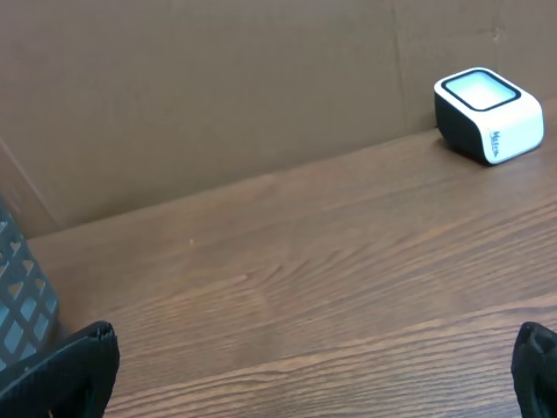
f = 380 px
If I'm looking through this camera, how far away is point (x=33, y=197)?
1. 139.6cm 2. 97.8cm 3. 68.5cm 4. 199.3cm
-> 3
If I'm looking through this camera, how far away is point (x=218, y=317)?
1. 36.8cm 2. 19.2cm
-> 1
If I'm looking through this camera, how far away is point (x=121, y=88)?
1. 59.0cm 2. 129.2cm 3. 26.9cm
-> 1
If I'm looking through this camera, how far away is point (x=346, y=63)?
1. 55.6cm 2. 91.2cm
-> 1
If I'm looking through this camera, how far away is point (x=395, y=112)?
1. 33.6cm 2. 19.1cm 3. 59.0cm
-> 3
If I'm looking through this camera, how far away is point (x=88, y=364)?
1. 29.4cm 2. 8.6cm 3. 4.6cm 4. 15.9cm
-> 2
